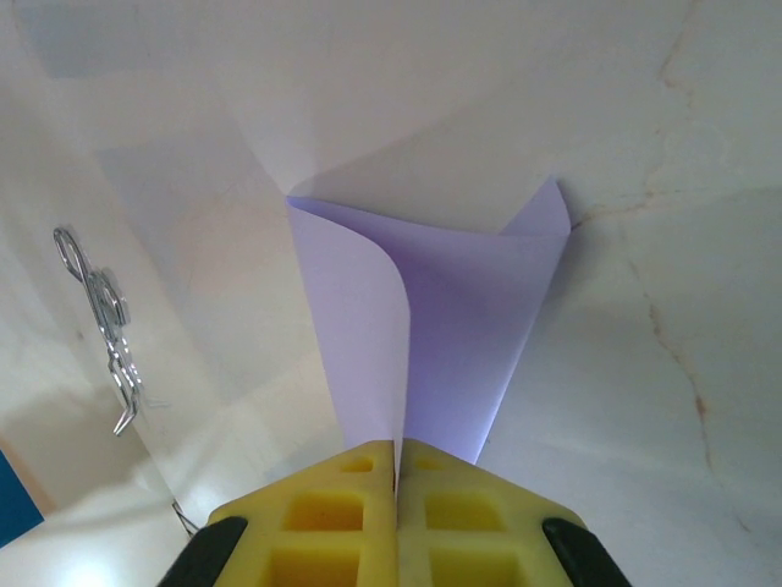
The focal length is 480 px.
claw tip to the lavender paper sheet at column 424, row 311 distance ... 33 millimeters
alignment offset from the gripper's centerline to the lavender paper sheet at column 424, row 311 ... right 6 millimeters, up 20 millimeters
